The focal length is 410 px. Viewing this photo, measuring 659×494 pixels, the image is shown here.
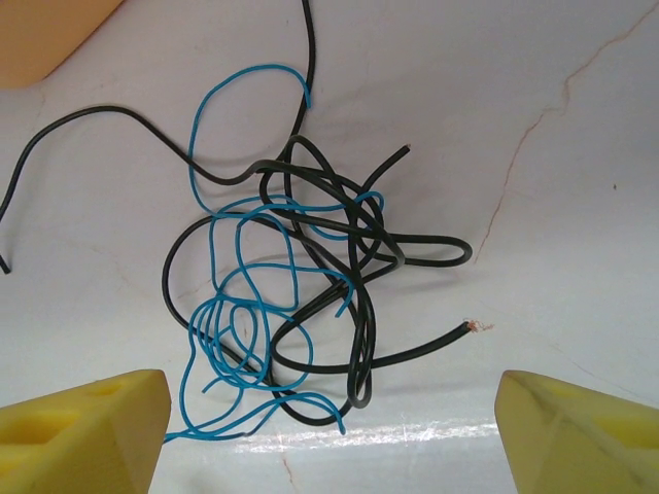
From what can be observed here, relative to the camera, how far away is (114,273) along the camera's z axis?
0.237 metres

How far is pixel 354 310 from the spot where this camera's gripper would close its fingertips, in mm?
105

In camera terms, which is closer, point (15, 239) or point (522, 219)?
point (522, 219)

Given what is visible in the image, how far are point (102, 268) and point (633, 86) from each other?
0.924 feet

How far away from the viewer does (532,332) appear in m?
0.180

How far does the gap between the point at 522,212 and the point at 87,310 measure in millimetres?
247

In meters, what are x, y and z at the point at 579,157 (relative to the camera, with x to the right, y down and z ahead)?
(0.108, -0.038, 0.172)

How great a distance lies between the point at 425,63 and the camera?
0.612ft

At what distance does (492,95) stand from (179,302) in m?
0.191

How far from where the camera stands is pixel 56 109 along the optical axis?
0.794 feet

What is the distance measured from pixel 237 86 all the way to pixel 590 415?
20.3 centimetres

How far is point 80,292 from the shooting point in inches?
9.61

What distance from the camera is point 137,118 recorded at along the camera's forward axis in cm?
22.6

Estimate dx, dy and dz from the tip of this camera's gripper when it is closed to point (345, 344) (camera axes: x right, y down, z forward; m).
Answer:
(0.008, 0.015, 0.109)

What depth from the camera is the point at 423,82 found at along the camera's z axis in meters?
0.187

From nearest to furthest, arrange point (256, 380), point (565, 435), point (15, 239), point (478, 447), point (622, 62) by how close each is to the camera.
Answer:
1. point (565, 435)
2. point (622, 62)
3. point (478, 447)
4. point (256, 380)
5. point (15, 239)

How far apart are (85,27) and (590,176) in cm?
26.4

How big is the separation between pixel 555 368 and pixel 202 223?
0.609ft

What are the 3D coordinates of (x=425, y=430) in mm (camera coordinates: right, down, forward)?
(47, 89, 194)

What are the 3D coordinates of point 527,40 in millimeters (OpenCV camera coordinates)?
(87, -90, 175)

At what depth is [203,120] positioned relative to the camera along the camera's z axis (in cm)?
21.7

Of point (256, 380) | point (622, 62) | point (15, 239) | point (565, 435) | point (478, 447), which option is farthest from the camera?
point (15, 239)

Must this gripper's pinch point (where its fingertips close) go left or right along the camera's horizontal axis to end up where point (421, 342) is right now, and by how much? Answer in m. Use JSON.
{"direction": "right", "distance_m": 0.044}

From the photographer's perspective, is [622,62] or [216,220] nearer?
[622,62]

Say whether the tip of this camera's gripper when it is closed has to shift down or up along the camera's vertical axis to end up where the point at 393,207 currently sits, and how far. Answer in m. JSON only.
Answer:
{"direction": "up", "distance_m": 0.053}

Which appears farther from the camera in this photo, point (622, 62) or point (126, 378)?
point (622, 62)

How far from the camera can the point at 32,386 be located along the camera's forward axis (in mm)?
257
